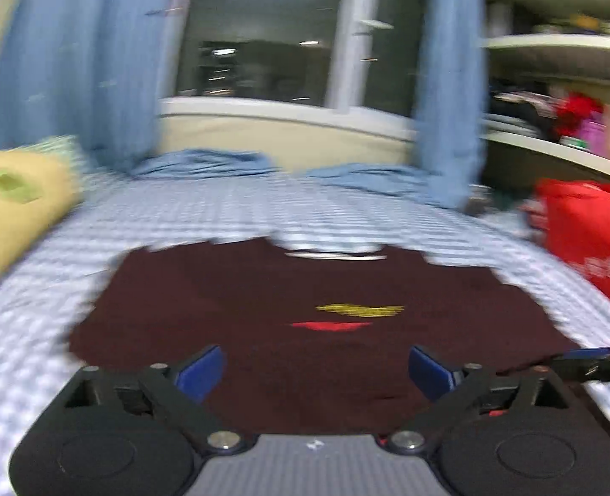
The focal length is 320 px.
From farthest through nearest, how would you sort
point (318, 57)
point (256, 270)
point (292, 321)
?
point (318, 57)
point (256, 270)
point (292, 321)

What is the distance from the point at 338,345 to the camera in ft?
0.982

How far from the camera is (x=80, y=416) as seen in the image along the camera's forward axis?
0.178 feet

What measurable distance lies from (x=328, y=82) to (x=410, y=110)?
1.498 ft

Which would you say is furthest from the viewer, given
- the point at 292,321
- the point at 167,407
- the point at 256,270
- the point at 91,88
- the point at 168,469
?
the point at 91,88

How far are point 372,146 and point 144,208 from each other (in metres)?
1.103

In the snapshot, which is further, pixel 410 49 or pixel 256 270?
pixel 410 49

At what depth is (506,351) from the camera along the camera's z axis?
30.6cm

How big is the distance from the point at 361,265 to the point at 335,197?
549 millimetres

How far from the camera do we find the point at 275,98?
1368mm

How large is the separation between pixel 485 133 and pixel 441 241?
0.874 metres

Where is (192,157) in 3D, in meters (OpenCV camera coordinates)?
(-0.448, -0.366, 1.165)

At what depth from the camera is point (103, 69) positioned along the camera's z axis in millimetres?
894

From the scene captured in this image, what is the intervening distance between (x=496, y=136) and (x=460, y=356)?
1.270m

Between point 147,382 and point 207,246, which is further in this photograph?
point 207,246

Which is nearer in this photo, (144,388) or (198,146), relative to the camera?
(144,388)

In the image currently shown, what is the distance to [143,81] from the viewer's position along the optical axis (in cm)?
93.0

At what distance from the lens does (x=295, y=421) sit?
0.212 m

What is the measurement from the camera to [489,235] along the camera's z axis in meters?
0.866

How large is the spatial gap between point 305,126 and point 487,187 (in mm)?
865

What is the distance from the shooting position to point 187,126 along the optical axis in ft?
3.946

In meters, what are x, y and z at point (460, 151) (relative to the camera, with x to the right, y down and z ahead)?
(0.664, -0.427, 1.191)

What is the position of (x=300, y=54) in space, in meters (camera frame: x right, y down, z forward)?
(-0.030, -0.944, 1.319)
